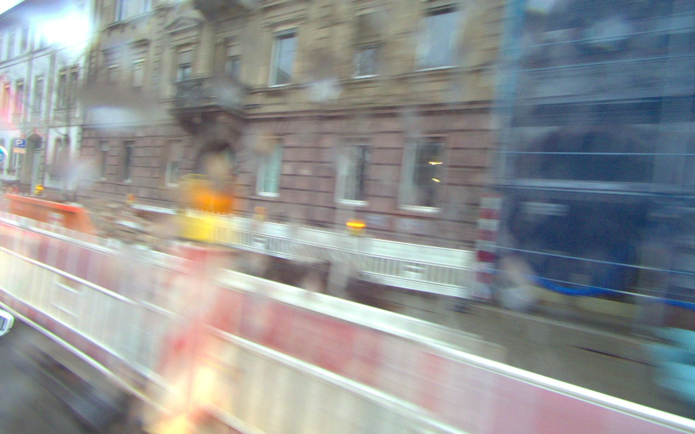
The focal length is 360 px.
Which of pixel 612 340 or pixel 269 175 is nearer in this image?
pixel 612 340

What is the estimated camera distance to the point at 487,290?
699cm

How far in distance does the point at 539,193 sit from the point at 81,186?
21.4 metres

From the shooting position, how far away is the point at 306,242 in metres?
8.58

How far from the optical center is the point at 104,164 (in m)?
18.3

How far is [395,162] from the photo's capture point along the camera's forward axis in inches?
379

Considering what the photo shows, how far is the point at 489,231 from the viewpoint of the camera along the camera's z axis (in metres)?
6.89

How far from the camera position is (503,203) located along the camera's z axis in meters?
6.88

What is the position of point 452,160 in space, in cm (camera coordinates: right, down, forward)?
(258, -159, 891)

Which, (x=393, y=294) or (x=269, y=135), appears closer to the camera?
(x=393, y=294)

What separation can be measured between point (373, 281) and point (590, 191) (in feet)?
13.4

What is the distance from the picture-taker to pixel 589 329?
6211mm

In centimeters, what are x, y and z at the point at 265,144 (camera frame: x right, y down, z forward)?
(-289, -275, 1243)

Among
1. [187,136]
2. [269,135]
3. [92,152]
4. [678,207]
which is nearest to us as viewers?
[678,207]

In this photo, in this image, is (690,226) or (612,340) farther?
(690,226)

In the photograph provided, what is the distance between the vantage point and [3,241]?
3965 millimetres

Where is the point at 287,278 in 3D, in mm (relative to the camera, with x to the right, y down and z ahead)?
(-1137, 913, 6579)

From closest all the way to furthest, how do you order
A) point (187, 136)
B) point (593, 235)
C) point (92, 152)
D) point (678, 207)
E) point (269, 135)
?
point (678, 207), point (593, 235), point (269, 135), point (187, 136), point (92, 152)

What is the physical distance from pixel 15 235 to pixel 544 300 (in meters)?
9.19

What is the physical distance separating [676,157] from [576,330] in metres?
3.05

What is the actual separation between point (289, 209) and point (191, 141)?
19.1 ft

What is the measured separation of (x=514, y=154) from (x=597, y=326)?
336 cm

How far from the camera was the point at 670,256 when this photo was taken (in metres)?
6.81
